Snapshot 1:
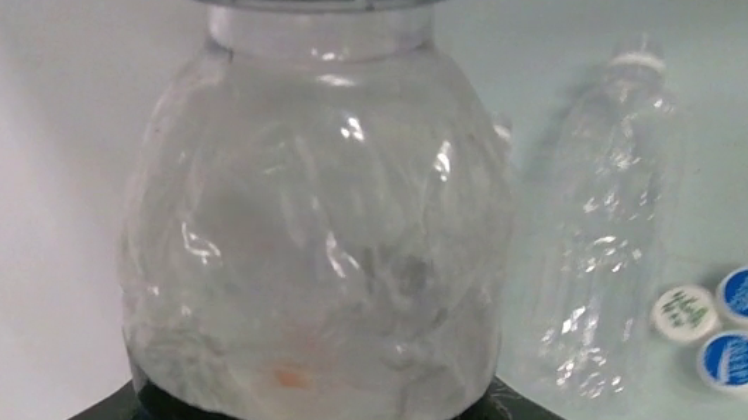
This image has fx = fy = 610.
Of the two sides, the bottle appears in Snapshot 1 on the right.
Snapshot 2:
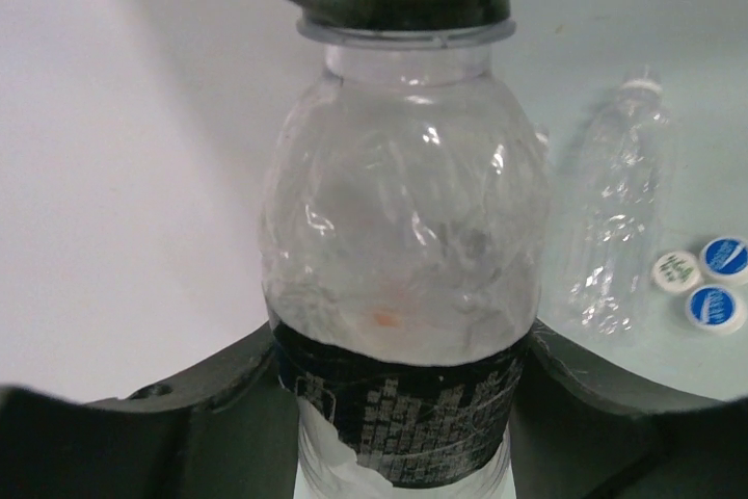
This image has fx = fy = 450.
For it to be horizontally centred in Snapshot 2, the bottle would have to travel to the left.
